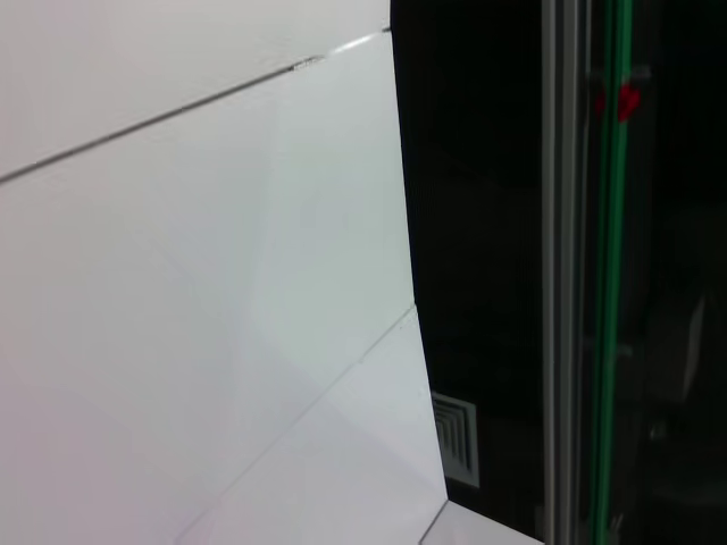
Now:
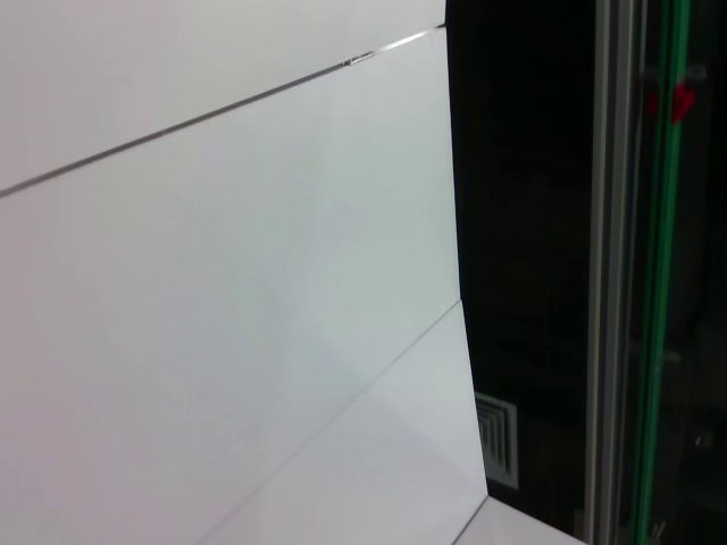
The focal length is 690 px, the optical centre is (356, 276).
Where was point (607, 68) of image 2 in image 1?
[554, 70]
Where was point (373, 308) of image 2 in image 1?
[325, 317]
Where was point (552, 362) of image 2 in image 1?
[509, 361]
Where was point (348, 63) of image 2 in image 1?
[292, 68]
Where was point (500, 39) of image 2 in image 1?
[449, 41]
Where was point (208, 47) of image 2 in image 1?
[142, 53]
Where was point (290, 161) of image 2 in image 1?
[234, 170]
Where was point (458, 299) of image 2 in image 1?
[412, 305]
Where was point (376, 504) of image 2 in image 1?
[334, 517]
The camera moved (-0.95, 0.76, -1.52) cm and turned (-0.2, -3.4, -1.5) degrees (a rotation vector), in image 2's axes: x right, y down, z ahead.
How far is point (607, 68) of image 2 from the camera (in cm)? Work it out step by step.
Same point in image 1: (554, 70)
Lens distortion: small
Corrected for the turn = (554, 70) rotated by (0.2, 3.4, 1.5) degrees = (605, 69)
Shift in x = 605 − 607 = -2 px, too small to triangulate
Depth by eye ≈ 207.8 cm
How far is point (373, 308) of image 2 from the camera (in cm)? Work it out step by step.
Same point in image 1: (325, 317)
Lens distortion: small
Corrected for the turn = (325, 317) rotated by (0.2, 3.4, 1.5) degrees = (365, 314)
Shift in x = 365 − 373 = -8 px, too small to triangulate
Depth by eye ≈ 84.3 cm
